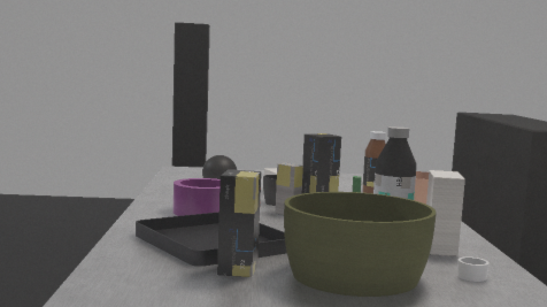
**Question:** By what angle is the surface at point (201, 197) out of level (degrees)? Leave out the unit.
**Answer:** 90

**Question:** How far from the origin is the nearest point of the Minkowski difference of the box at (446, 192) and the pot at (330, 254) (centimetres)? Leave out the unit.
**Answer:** 6.8

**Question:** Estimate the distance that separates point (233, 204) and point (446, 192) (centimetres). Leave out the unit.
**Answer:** 30.1

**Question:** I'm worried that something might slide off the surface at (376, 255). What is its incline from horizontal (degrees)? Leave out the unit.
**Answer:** 84

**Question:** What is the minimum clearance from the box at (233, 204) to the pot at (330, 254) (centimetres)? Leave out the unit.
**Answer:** 3.0

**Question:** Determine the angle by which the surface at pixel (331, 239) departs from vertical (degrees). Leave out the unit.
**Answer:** 3

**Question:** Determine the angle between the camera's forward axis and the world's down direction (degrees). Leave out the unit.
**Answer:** 83

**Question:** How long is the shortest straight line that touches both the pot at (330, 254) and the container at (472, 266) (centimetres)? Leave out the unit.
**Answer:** 4.5

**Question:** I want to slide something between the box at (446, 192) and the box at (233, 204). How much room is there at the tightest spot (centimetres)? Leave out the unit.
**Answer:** 24.2

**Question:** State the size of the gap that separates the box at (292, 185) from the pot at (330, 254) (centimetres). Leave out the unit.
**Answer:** 22.7

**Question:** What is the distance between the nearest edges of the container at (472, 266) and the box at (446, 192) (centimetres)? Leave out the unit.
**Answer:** 7.4

